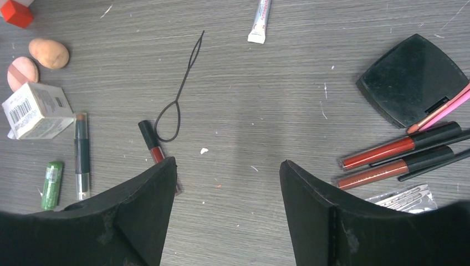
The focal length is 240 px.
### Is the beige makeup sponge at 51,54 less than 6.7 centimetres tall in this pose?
yes

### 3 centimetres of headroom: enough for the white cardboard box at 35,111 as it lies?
no

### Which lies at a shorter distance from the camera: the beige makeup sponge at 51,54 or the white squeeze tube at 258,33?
The white squeeze tube.

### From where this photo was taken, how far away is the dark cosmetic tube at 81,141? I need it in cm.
That's 33.1 centimetres.

